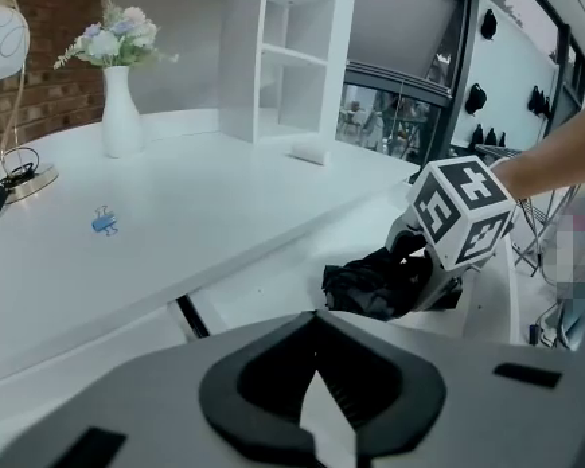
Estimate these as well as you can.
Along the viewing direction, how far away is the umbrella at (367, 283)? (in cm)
23.0 centimetres
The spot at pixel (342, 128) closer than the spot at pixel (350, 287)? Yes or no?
no
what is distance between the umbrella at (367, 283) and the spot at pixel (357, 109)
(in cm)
132.2 centimetres
